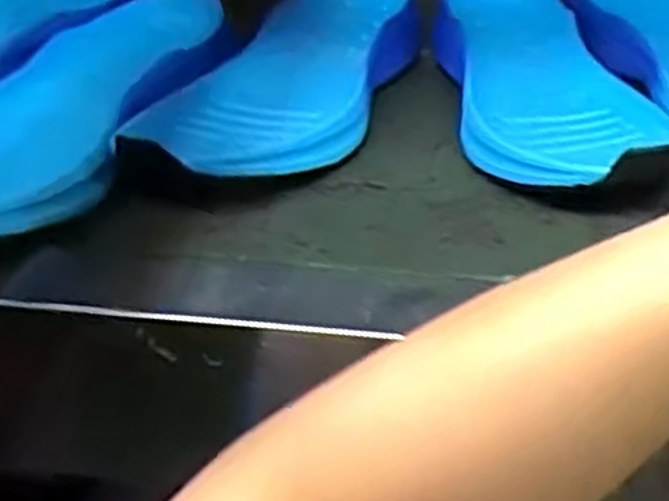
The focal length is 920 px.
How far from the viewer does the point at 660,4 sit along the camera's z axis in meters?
0.532

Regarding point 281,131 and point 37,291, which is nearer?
point 37,291

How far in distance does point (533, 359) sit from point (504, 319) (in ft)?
0.059

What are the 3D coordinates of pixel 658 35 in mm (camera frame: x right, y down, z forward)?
(187, -125, 513)

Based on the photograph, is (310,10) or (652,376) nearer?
(652,376)

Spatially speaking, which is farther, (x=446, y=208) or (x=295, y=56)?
(x=295, y=56)

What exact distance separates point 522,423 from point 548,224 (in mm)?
189

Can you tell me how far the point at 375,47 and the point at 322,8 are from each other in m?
0.069

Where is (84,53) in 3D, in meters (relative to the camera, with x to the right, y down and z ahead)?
(-0.135, -0.109, 0.537)

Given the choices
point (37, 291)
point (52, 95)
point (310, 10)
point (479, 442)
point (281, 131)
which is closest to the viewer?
point (479, 442)

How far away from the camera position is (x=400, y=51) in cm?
56.3

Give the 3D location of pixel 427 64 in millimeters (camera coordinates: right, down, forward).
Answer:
(60, -119, 587)

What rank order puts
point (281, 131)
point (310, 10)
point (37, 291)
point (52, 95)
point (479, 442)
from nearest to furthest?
point (479, 442)
point (37, 291)
point (281, 131)
point (52, 95)
point (310, 10)

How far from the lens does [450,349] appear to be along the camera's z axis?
0.252 metres

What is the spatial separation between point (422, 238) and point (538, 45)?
0.560 ft

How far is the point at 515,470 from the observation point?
24.3cm

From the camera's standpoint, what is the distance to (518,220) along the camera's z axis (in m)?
0.417

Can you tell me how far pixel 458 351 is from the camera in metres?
0.249

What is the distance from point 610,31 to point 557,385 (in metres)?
0.335

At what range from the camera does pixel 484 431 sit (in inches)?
9.39

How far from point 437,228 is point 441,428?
185 millimetres

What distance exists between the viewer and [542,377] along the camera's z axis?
0.791 ft

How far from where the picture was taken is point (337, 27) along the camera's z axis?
1.857 ft
